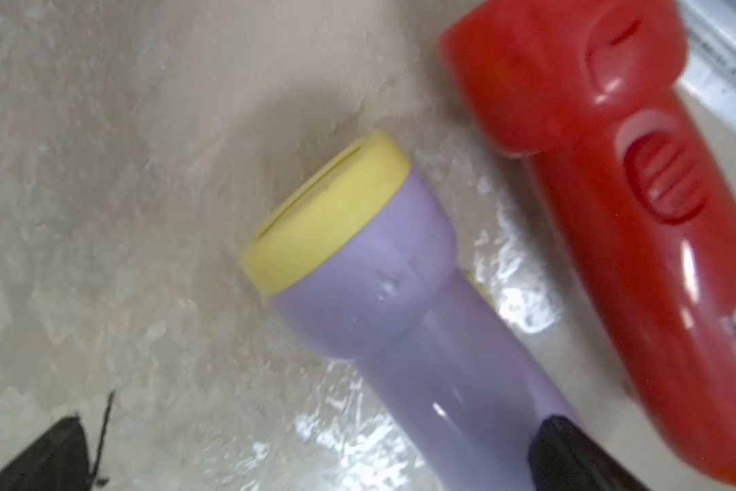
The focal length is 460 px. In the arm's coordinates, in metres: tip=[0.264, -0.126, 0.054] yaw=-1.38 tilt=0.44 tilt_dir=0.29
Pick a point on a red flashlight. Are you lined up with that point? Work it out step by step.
Red flashlight: pixel (567, 57)
Going straight down, the gripper lands at: (322, 369)
Gap right in the picture ≈ 0.050 m
Gap up in the picture ≈ 0.076 m
Picture right, in the arm's axes = (cos(yaw), sin(yaw)) = (cos(-1.38), sin(-1.38)) = (0.190, -0.982)
Picture up, in the arm's axes = (-sin(yaw), cos(yaw)) = (0.982, 0.190)
Move = gap right × picture right + gap up × picture up = 0.050 × (0.190, -0.982) + 0.076 × (0.982, 0.190) = (0.084, -0.035) m
New position = tip + move = (0.264, -0.126) + (0.084, -0.035) = (0.348, -0.161) m
Distance to move = √(0.084² + (-0.035)²) = 0.091 m
Lined up (within 0.02 m)? 0.091 ≥ 0.02, so no
